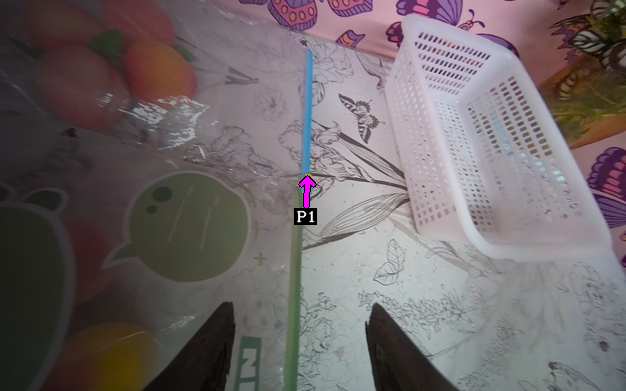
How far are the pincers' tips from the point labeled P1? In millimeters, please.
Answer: 221 mm
